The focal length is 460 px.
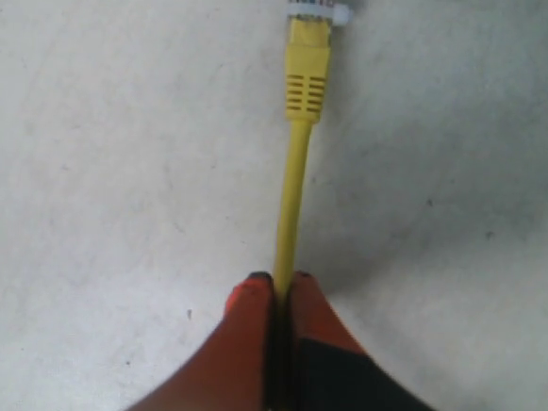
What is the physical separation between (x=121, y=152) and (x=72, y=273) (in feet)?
0.132

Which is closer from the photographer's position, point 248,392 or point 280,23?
point 248,392

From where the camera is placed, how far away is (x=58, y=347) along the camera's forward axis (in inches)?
5.79

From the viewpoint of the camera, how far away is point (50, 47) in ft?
0.439

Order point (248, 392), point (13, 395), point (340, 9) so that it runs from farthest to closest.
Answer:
1. point (13, 395)
2. point (340, 9)
3. point (248, 392)

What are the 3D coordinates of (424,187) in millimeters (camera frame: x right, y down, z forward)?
(42, -5, 130)

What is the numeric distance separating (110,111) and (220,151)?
3.4cm

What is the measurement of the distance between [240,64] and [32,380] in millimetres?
117

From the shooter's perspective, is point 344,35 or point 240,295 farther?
point 344,35

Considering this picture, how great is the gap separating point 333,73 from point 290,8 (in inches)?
0.88

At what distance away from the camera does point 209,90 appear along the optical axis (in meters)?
0.131

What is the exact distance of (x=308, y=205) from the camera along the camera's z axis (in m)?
0.133

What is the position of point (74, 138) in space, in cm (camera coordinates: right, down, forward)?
(-5.9, -2.0, 13.7)

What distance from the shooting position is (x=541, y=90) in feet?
0.405

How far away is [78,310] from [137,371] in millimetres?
26

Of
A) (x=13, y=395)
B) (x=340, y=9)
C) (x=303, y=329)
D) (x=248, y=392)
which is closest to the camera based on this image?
(x=248, y=392)

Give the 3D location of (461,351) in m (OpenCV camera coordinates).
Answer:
(0.053, 0.041, 0.135)

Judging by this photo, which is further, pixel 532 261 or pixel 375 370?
pixel 532 261

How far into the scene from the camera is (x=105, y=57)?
0.435ft

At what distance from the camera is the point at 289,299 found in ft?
0.343

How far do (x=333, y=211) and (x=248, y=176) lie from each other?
0.026 m

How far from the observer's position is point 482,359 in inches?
5.32

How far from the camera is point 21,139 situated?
13.9cm
